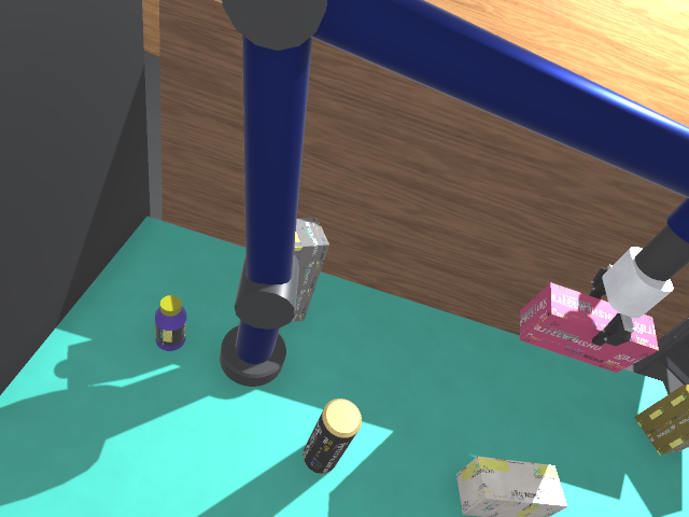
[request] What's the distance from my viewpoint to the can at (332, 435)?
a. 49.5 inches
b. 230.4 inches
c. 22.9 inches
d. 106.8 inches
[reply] c
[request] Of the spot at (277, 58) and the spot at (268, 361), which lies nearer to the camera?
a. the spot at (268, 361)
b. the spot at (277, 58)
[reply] b
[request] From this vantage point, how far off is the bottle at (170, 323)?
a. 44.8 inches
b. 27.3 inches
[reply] b
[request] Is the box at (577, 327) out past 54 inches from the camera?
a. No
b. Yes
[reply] a
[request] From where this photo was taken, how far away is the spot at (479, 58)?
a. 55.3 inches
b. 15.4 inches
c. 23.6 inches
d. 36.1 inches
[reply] b
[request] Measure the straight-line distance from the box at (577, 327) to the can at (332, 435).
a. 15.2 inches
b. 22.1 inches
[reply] a
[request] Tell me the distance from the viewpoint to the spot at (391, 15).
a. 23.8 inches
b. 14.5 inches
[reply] b
